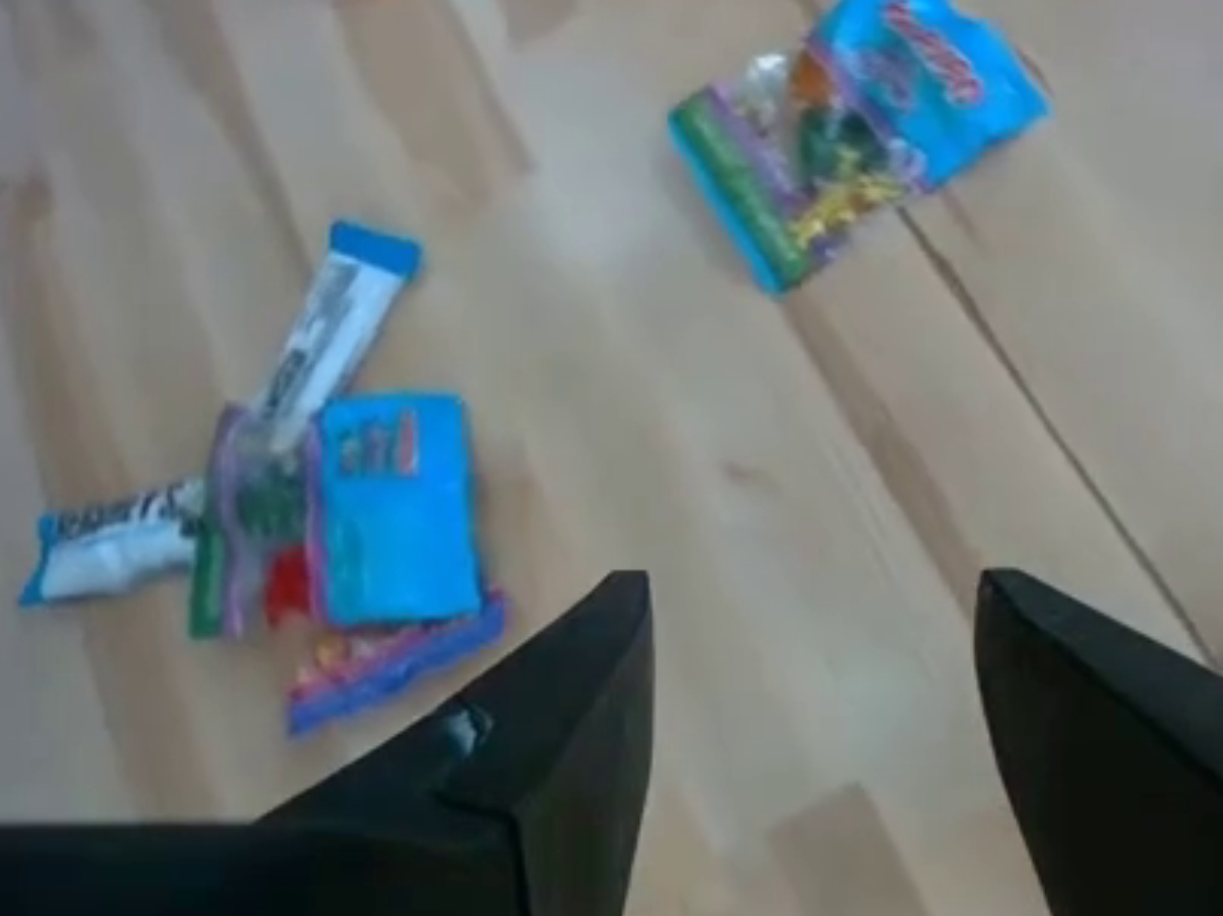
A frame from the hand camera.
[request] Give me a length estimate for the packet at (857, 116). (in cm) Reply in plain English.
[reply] Probably 9.5 cm.
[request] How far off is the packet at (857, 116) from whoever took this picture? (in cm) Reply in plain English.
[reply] Looks like 28.9 cm.
